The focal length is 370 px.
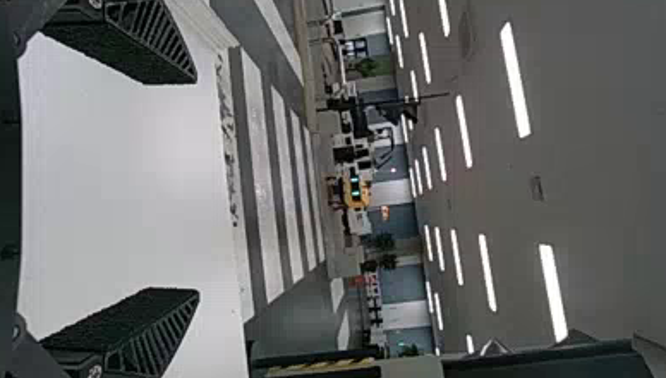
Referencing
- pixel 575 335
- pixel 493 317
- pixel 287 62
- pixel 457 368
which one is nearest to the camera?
pixel 457 368

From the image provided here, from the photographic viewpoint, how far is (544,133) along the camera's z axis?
11.643 feet

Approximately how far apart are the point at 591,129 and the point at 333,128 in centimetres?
459.0

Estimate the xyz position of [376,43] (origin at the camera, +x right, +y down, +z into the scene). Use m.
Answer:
(1.161, -3.866, 9.849)

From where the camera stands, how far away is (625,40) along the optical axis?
91.62 inches

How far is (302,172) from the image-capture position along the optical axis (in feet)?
17.419

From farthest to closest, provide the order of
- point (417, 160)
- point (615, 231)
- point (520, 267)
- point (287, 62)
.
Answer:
point (417, 160), point (287, 62), point (520, 267), point (615, 231)

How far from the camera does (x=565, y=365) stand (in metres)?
1.381

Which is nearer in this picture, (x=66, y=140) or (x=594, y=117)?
(x=66, y=140)

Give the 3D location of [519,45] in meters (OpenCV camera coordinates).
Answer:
(1.954, -1.508, 3.866)

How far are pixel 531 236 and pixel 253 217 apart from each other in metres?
3.145

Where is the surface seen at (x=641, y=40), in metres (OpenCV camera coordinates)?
(1.852, -0.895, 2.209)

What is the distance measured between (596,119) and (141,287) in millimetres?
3256

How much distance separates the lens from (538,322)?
4307mm

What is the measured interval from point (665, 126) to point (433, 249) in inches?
308.80

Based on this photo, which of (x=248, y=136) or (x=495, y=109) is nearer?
(x=248, y=136)

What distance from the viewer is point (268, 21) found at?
4460 mm

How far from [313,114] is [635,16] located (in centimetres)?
481.0

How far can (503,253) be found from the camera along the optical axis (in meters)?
5.246

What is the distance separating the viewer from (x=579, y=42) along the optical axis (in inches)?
111.16

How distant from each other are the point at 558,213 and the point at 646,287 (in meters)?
1.123

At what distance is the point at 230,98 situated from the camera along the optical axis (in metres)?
2.855

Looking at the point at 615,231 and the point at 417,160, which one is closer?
the point at 615,231
